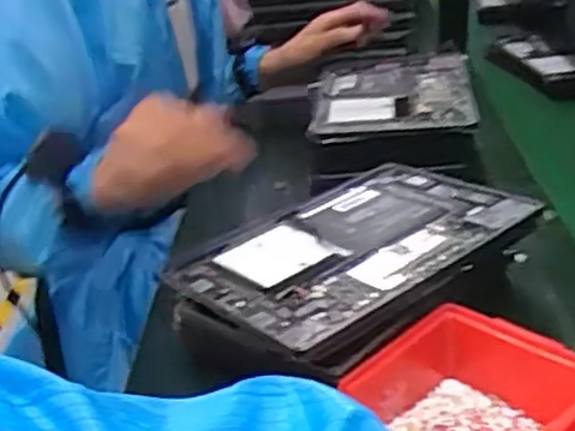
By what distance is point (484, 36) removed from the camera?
1.43 meters

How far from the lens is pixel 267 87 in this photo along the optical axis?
3.749 ft

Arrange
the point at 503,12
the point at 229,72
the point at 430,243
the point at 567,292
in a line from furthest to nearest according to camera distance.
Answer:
the point at 503,12
the point at 229,72
the point at 567,292
the point at 430,243

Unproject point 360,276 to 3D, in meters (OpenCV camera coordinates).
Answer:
(0.052, 0.044, 0.574)

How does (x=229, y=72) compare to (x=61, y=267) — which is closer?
(x=61, y=267)

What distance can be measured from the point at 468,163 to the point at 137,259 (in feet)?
1.24

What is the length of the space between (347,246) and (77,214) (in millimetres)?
227

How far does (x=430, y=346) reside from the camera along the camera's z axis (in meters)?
0.61

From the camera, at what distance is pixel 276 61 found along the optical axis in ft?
3.54

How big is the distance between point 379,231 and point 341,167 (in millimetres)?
231

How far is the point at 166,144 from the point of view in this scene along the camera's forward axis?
54.7 cm

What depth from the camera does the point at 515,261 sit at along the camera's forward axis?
690 millimetres

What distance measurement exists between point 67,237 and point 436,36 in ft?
2.65

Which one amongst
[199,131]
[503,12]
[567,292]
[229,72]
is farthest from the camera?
[503,12]

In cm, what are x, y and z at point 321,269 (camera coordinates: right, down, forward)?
(2.5, 4.0, 58.8)

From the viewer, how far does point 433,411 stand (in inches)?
21.77

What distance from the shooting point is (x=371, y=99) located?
905mm

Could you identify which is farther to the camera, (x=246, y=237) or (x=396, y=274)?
(x=246, y=237)

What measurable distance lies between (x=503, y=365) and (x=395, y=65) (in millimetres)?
515

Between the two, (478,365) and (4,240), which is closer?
(478,365)

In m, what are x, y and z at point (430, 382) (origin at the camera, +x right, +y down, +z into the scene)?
(0.102, 0.120, 0.573)

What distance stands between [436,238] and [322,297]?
114mm

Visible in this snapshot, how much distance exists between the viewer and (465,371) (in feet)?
1.97
